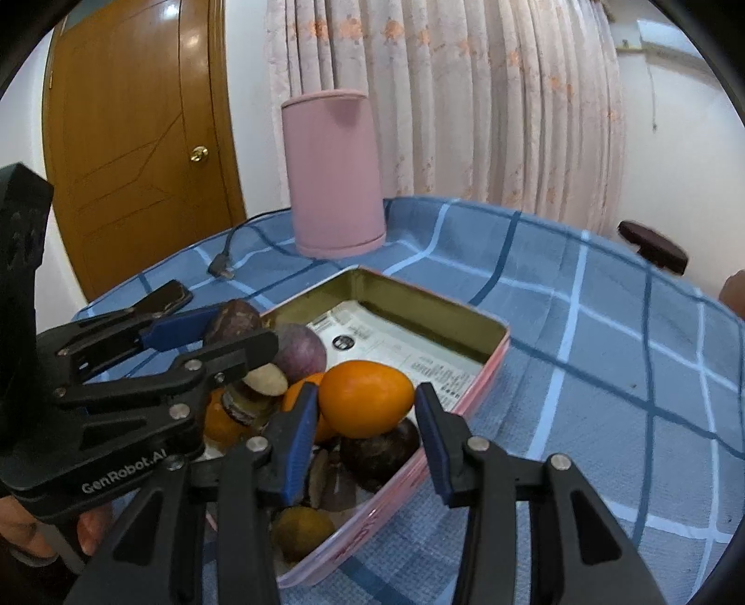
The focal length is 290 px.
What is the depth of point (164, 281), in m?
0.35
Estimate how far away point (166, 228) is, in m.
0.85
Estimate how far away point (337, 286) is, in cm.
25.1
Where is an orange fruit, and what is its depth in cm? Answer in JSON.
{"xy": [363, 398], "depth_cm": 10.7}
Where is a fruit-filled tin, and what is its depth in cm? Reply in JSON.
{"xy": [368, 316], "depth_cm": 26.6}
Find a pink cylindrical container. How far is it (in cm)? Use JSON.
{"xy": [329, 133], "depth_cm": 29.0}
